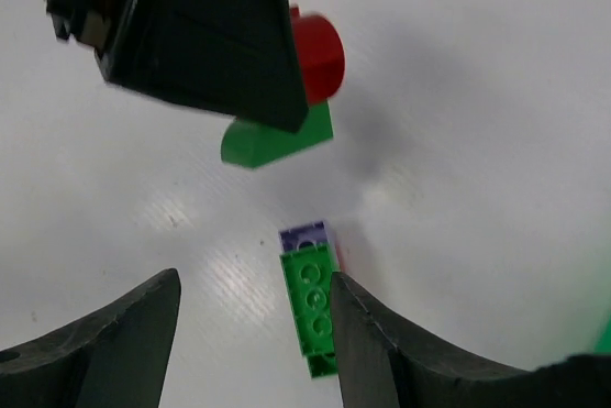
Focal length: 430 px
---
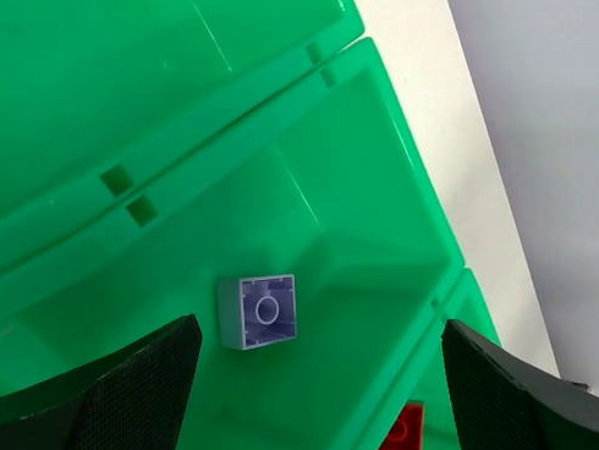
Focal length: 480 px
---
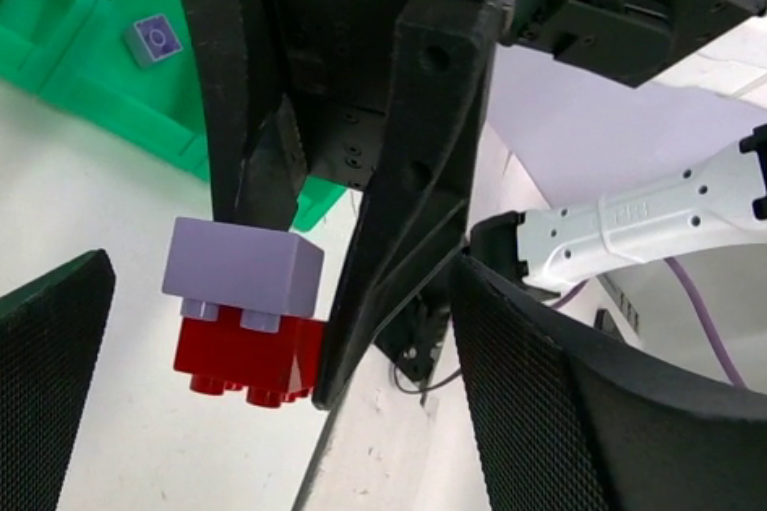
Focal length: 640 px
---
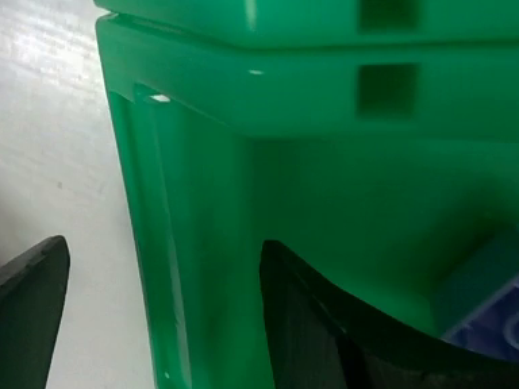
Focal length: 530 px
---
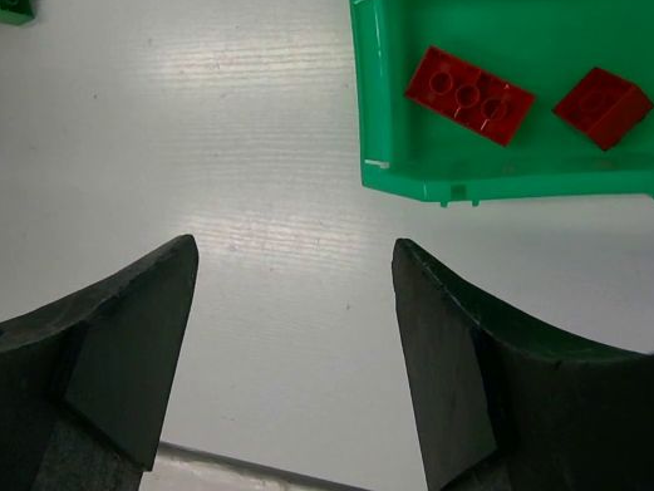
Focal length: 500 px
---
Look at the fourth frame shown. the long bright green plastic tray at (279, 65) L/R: right
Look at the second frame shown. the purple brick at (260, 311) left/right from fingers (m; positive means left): 0.031
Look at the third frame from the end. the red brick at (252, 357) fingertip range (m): 0.029
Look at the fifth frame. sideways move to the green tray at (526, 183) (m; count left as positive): -0.099
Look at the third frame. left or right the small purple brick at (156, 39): left
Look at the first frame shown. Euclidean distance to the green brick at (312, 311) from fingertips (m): 0.120
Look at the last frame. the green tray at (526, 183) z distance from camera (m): 0.214
